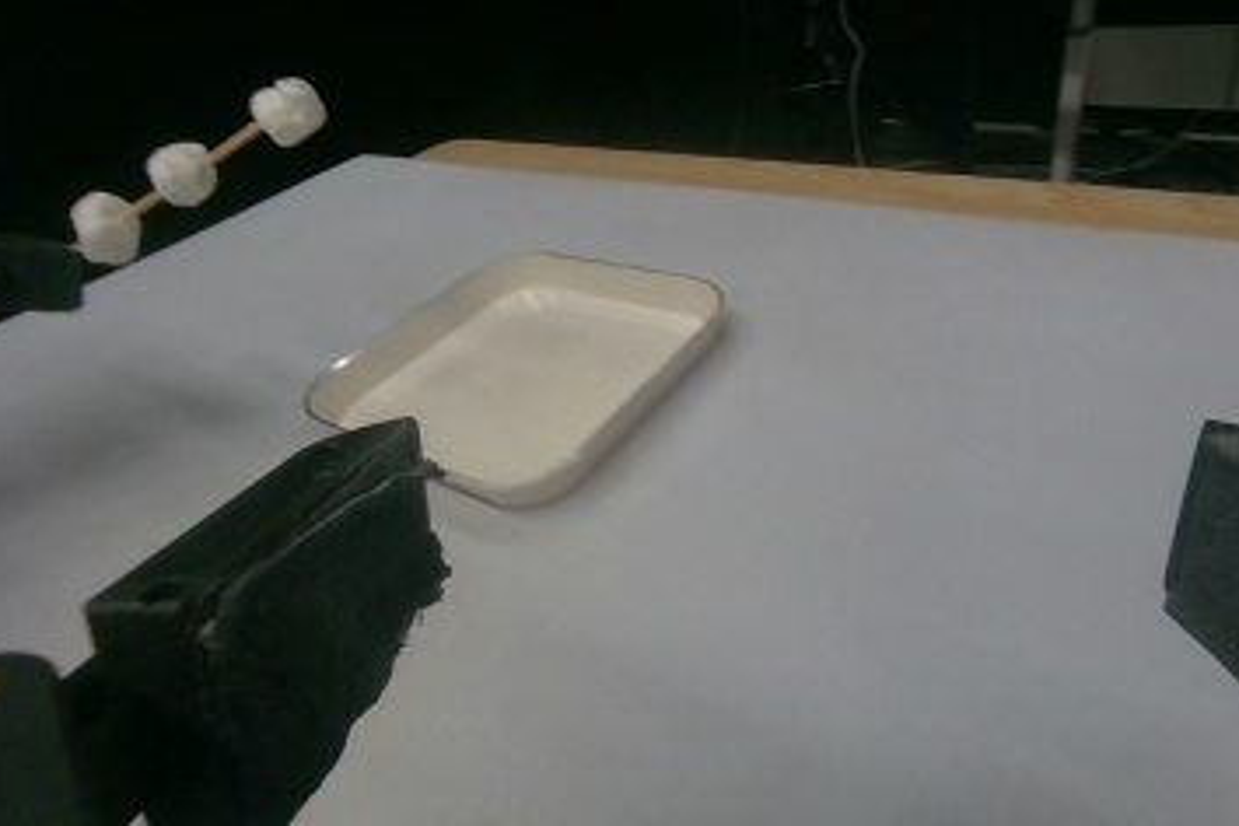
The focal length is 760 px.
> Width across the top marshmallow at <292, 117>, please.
About 22 mm.
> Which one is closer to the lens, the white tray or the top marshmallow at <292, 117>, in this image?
The top marshmallow.
